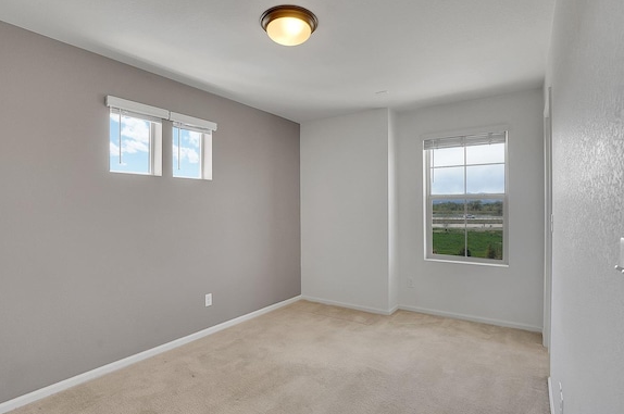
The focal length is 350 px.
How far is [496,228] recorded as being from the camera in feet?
13.3

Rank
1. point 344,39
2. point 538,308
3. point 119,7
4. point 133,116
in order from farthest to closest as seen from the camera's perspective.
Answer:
1. point 538,308
2. point 133,116
3. point 344,39
4. point 119,7

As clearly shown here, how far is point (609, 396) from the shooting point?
838 millimetres

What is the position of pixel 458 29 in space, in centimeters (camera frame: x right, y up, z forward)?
(103, 125, 249)

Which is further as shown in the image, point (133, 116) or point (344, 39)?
point (133, 116)

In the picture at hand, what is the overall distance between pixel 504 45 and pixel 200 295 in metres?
3.57

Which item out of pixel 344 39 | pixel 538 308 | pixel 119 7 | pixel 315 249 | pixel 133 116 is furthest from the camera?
pixel 315 249

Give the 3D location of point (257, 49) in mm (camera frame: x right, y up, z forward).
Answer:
(-436, 1249, 2794)

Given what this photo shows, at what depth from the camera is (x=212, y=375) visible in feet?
9.20

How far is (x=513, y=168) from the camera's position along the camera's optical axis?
385cm

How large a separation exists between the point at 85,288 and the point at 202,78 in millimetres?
2127

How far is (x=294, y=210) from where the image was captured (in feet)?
16.6

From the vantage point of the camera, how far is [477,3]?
2.18 m

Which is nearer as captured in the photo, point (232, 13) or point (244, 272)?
point (232, 13)

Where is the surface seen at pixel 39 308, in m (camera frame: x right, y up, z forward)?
(-1.96, -0.73, 2.51)

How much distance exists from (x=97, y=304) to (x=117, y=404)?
2.71 feet

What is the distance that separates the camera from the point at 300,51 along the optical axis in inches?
112

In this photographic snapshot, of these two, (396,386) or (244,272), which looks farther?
(244,272)

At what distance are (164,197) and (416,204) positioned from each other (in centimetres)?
296

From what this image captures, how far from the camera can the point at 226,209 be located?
13.2ft

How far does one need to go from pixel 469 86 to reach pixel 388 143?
1101 mm

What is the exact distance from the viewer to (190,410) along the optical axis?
91.6 inches

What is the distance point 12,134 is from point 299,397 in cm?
269
